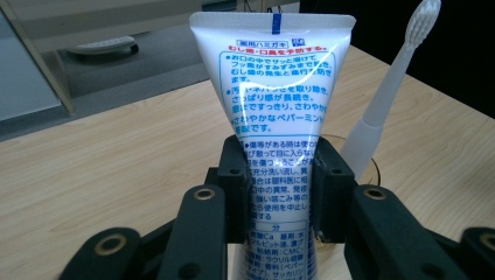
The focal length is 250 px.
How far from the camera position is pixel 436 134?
1.285 feet

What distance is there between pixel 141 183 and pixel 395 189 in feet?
1.05

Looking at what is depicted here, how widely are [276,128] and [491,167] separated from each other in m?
0.42

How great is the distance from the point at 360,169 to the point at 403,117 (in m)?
0.29

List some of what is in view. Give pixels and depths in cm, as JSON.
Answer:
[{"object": "glossy toothpaste tube", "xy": [274, 110], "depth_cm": 8.4}]

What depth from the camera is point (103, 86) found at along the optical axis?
1400 mm

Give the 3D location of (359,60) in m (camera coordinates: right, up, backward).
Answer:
(0.247, 0.174, -0.552)

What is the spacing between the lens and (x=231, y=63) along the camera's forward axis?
0.09 m

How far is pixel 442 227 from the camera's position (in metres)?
0.28

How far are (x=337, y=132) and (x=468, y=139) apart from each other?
0.20m

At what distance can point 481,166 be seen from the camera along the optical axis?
1.146 ft

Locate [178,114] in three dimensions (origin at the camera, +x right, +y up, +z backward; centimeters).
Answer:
(-10.8, 3.9, -40.6)

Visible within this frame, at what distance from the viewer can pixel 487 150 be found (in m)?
0.37

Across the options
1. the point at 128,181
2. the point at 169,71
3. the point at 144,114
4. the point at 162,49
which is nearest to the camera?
the point at 128,181

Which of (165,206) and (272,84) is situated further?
(165,206)

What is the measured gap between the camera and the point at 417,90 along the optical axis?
475 millimetres

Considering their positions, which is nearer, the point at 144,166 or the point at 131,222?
the point at 131,222

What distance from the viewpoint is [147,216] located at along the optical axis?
0.28 metres
